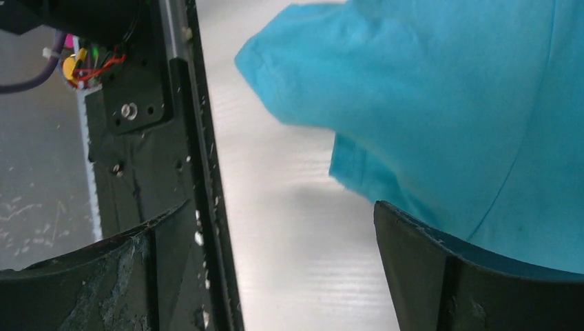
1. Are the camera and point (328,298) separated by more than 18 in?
no
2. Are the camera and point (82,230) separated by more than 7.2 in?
yes
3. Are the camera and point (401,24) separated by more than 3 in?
yes
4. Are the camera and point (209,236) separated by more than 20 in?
no
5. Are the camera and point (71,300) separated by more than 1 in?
yes
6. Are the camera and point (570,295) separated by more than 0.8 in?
yes
